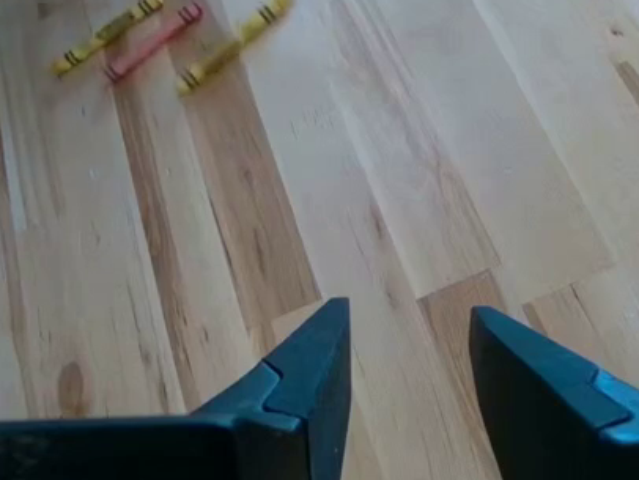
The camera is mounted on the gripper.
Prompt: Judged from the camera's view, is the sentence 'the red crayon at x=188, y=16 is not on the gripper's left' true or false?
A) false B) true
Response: A) false

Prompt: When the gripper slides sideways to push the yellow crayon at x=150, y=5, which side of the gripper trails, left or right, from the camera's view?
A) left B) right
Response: B) right

